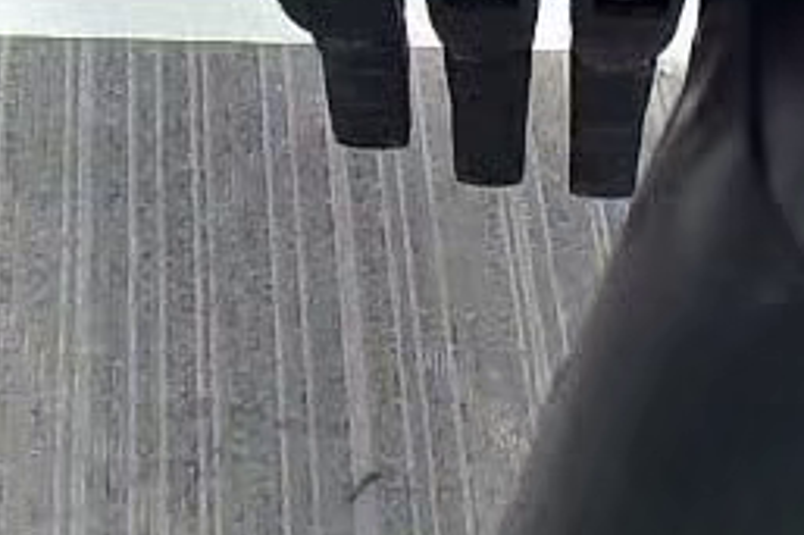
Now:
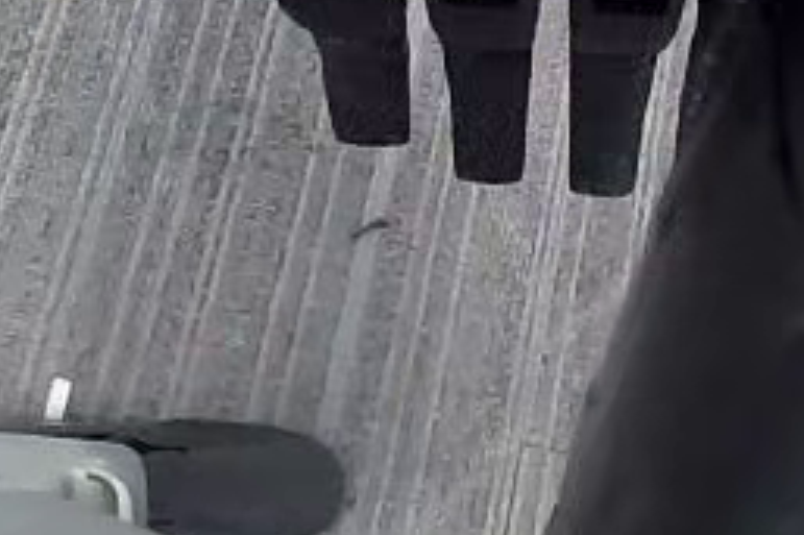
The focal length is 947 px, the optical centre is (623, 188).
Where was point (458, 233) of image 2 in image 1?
[454, 457]
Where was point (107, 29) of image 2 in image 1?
[39, 380]
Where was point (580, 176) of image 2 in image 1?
on the gripper
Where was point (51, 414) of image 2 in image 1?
out of view
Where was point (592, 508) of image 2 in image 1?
on the gripper
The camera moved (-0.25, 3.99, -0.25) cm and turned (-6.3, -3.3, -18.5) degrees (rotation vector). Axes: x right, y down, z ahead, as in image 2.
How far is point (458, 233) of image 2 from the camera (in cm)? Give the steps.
In image 1: (454, 457)
Lens distortion: small
Corrected for the turn = (454, 457) rotated by (6.3, 3.3, 18.5) degrees = (454, 291)
Disparity in y = 291 - 233 = 58 px
Pixels from centre = 291 - 188 = 103 px
Depth = (focal length * move down - pixels from centre * move ahead) / disparity = (947 * 3.99 - 103 * (-0.25)) / 58 = (3778.53 - (-25.75)) / 58 = 3804.28 / 58 = 65.6 cm
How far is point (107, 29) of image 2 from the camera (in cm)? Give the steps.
In image 1: (39, 380)
Lens distortion: small
Corrected for the turn = (39, 380) rotated by (6.3, 3.3, 18.5) degrees = (101, 93)
Disparity in y = 93 - 29 = 64 px
Pixels from centre = 93 - 188 = -95 px
Depth = (focal length * move down - pixels from centre * move ahead) / disparity = (947 * 3.99 - (-95) * (-0.25)) / 64 = (3778.53 - 23.75) / 64 = 3754.78 / 64 = 58.7 cm
